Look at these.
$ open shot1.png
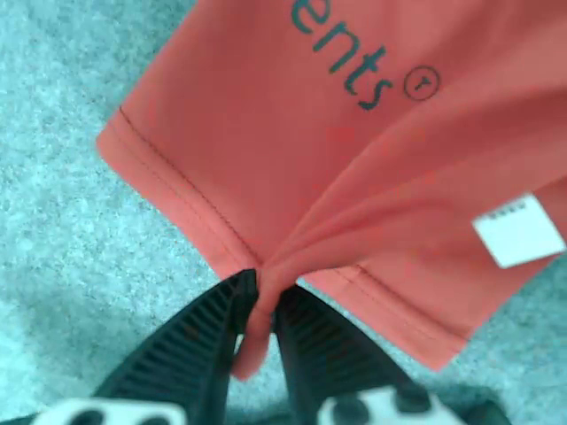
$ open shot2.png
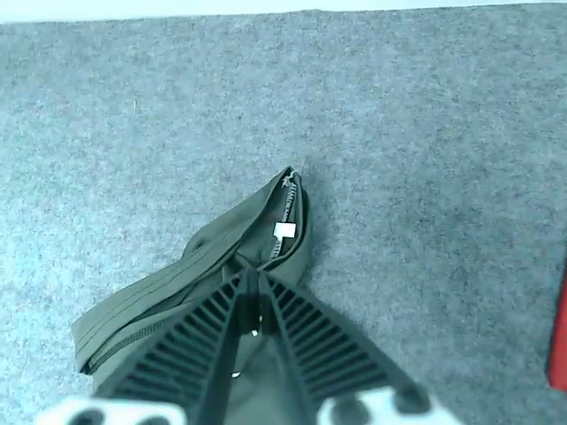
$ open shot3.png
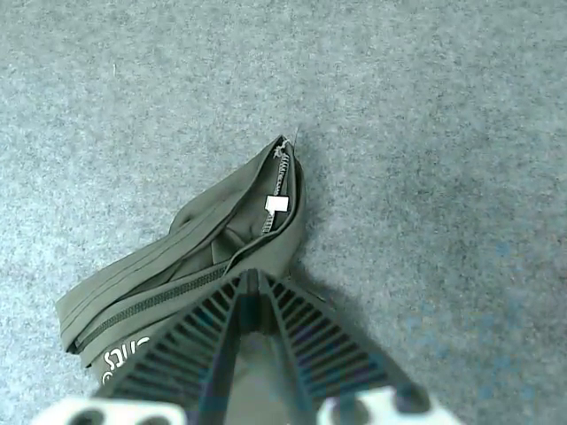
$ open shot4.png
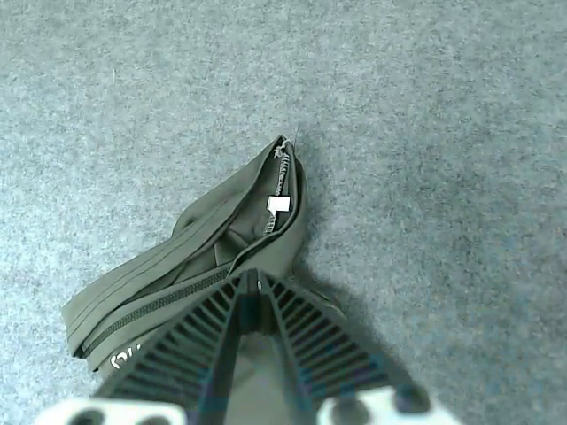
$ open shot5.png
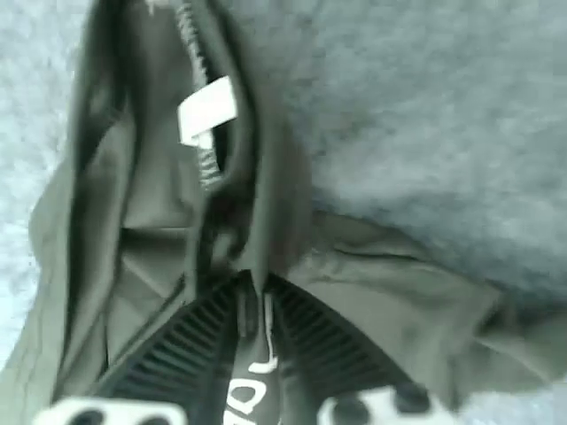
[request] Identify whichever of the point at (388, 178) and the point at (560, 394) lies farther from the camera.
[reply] point at (560, 394)
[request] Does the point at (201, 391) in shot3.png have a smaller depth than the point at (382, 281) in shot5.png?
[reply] yes
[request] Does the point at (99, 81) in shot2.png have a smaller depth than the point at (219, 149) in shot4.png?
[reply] no
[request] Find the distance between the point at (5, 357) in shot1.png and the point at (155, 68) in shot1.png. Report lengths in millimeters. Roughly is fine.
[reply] 163
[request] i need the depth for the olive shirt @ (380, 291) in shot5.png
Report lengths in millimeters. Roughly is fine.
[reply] 133
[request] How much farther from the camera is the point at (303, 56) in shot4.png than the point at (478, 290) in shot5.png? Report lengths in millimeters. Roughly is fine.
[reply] 231
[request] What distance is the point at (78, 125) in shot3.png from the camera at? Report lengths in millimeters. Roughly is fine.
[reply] 376
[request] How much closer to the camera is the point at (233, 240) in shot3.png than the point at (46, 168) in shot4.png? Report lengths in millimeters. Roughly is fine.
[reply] 70
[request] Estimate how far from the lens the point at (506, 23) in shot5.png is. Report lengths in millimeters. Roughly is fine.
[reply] 129
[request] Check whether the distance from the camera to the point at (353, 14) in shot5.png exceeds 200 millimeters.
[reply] no
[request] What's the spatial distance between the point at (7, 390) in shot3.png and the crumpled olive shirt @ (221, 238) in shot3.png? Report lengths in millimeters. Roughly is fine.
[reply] 224
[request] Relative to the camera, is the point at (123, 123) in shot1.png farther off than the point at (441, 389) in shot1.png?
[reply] no
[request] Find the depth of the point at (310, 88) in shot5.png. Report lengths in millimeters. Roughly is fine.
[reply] 140
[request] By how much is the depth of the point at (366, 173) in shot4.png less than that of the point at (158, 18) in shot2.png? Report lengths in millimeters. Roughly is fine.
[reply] 114
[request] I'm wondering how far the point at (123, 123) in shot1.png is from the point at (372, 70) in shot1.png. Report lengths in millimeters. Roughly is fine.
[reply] 90
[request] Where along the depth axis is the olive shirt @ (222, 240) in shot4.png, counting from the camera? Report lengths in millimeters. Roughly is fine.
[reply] 308
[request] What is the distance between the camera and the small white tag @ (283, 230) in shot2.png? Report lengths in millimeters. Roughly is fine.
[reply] 316
